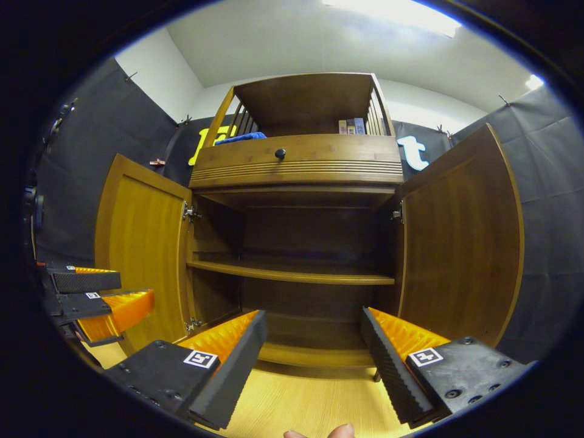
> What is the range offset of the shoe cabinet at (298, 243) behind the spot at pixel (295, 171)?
The gap is 33.3 cm.
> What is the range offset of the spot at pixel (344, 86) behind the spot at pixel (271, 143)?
The gap is 13.8 cm.
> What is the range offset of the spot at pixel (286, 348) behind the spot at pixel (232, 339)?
The gap is 36.0 cm.
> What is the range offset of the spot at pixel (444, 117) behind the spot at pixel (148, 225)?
The gap is 91.0 cm.
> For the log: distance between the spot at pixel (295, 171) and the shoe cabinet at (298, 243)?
Roughly 40.9 cm in a straight line.
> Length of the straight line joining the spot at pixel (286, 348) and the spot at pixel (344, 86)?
Just about 109.8 cm.
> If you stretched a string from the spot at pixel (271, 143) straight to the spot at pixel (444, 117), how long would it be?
roughly 200.0 cm
